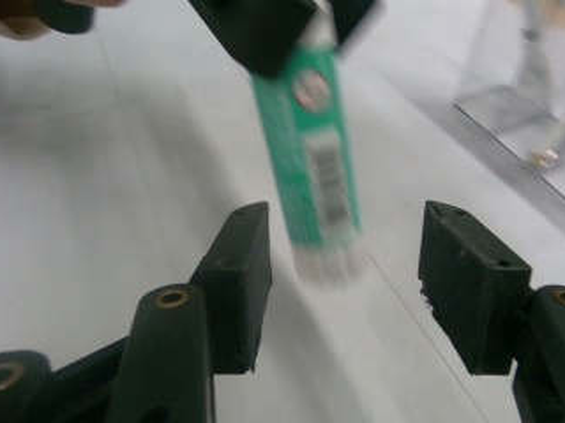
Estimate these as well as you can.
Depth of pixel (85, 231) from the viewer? 0.212 meters
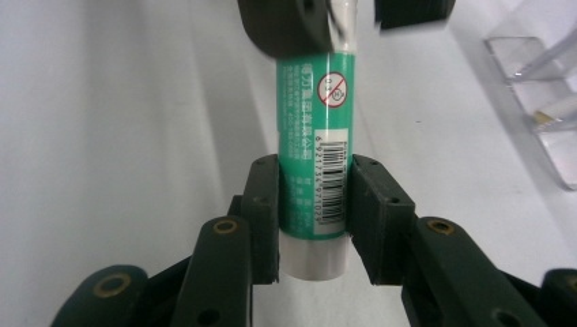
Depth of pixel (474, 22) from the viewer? 0.234 meters
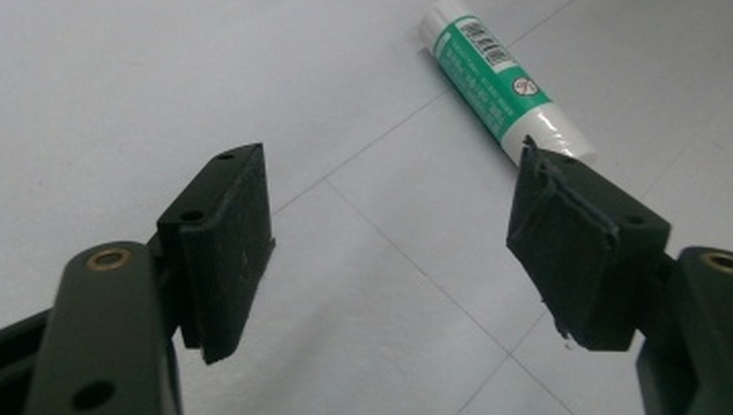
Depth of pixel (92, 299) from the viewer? 0.066 meters
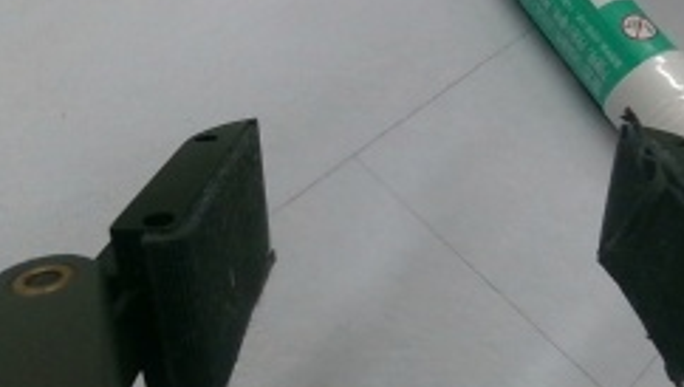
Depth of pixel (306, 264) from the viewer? 0.155 meters
